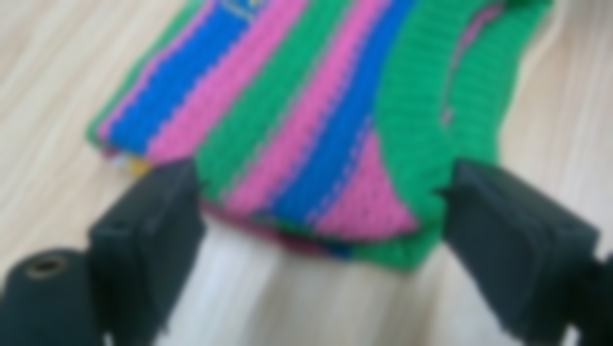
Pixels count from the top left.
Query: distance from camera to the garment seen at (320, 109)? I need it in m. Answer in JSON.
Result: {"result_m": 0.136}
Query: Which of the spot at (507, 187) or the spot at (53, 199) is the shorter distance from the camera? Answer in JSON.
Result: {"result": "spot at (507, 187)"}
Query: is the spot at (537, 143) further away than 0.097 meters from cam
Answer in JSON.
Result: {"result": true}
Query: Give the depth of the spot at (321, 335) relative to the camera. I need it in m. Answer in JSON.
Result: {"result_m": 0.116}
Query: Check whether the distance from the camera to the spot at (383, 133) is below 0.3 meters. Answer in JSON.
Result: {"result": true}
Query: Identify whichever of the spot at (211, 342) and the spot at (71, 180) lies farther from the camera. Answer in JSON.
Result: {"result": "spot at (71, 180)"}
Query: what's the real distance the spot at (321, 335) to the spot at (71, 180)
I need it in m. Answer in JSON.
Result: {"result_m": 0.116}
